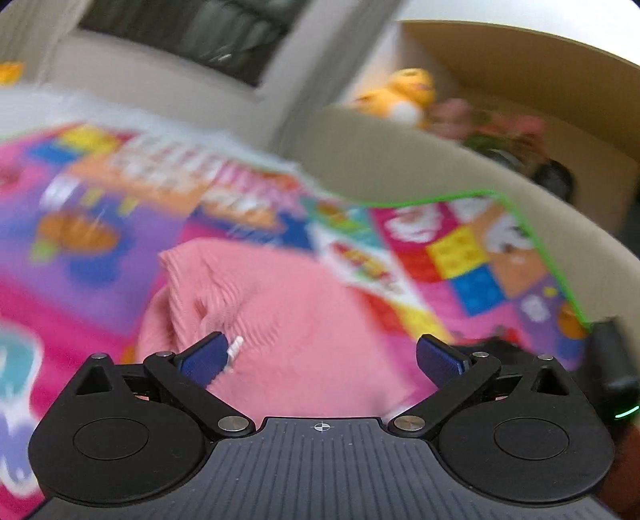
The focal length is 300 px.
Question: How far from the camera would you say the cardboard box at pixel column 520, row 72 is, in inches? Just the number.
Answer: 32.1

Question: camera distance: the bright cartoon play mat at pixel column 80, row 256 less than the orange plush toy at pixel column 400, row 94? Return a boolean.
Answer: True

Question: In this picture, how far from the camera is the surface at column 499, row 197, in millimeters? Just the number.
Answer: 545

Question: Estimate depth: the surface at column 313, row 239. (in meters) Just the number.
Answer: 0.492

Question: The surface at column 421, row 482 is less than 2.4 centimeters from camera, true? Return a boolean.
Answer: False

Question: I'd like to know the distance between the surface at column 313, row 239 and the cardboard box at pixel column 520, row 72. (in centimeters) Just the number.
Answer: 114.8

